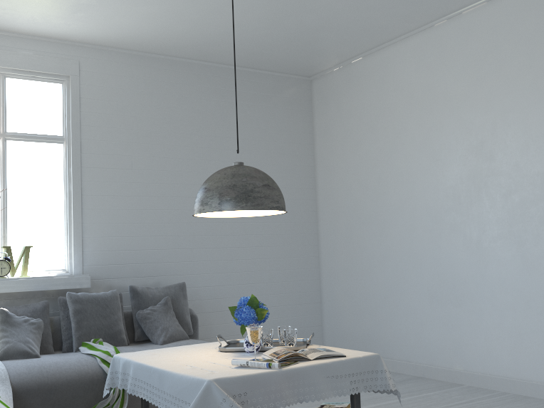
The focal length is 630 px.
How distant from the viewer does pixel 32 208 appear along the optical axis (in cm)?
643

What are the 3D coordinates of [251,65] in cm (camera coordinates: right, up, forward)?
(-25, 170, 775)

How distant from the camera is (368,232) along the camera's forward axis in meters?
7.38

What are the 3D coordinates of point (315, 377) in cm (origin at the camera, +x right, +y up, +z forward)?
(23, -93, 338)

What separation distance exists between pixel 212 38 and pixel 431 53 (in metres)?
2.31

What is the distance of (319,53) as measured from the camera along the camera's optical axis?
7394 mm

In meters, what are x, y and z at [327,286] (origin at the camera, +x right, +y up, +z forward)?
(0.70, -1.05, 8.03)

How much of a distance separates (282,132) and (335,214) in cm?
125

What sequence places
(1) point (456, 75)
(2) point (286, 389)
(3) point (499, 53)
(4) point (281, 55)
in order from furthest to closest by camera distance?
(4) point (281, 55) > (1) point (456, 75) > (3) point (499, 53) > (2) point (286, 389)

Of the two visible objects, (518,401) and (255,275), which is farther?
(255,275)

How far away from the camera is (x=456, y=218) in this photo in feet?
20.6

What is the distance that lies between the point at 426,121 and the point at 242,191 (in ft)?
11.5

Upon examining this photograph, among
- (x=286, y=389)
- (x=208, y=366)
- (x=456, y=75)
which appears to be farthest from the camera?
(x=456, y=75)

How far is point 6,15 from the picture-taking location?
5970mm

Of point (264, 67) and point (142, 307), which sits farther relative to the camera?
point (264, 67)

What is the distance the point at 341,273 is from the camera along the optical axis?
7792 millimetres

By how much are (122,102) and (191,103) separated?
2.75ft

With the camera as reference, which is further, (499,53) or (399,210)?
(399,210)

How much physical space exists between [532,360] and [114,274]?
4210mm

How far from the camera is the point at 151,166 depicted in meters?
7.08

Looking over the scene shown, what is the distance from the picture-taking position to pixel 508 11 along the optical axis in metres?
5.80

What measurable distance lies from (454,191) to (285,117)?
2660 mm

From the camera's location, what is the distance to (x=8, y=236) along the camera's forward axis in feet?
20.6
